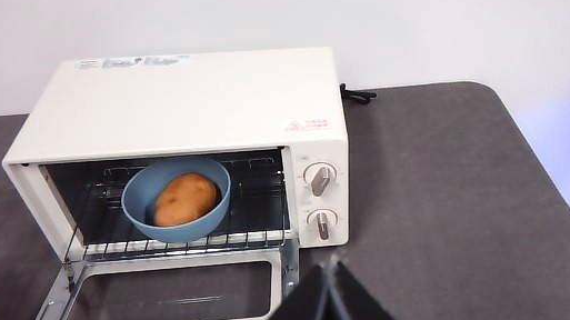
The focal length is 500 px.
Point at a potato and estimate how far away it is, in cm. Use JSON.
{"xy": [183, 198], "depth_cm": 55.7}
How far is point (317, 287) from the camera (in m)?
0.112
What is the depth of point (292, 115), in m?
0.566
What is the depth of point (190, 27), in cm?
85.7
